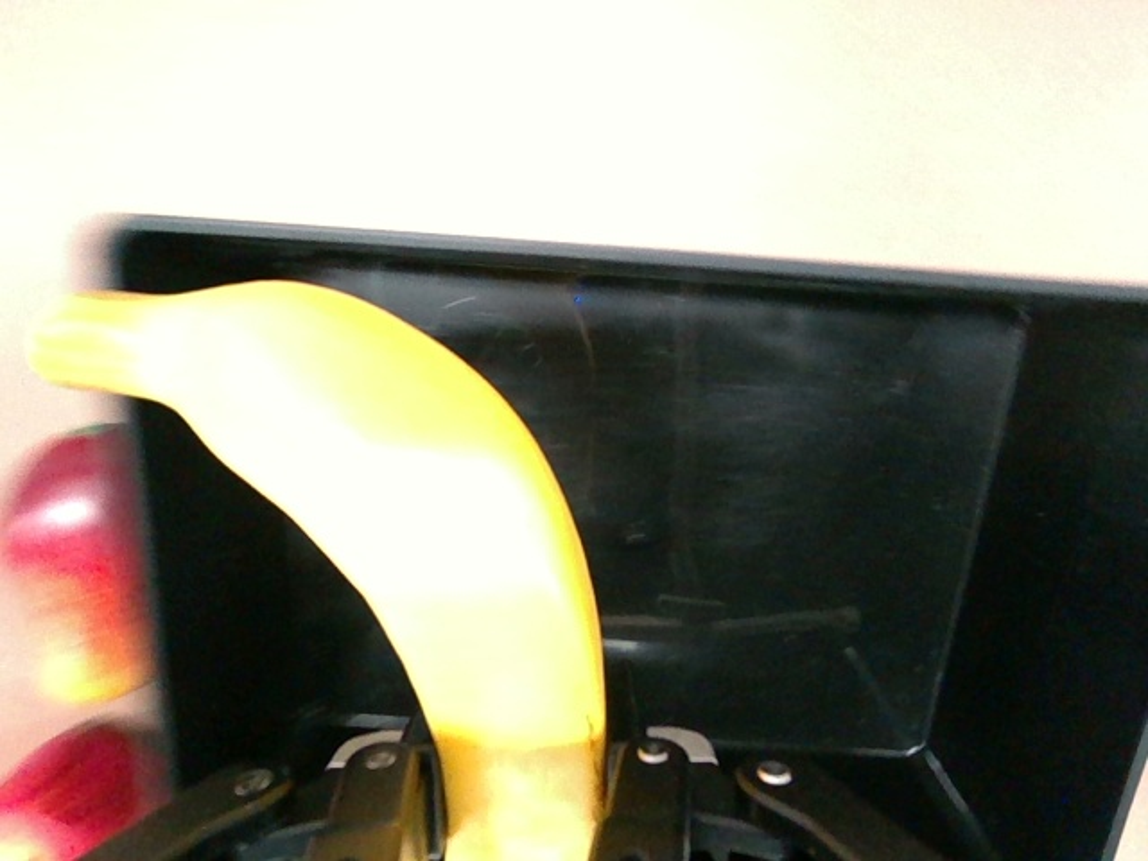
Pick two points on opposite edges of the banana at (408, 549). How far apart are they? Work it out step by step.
Actual size ≈ 9.9 cm
Endpoints: (191, 293), (600, 774)
Size in pixels = √((600 - 191)² + (774 - 293)²) = 631 px
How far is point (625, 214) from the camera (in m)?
0.267
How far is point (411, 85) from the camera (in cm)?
25.5
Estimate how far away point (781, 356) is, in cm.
28.1
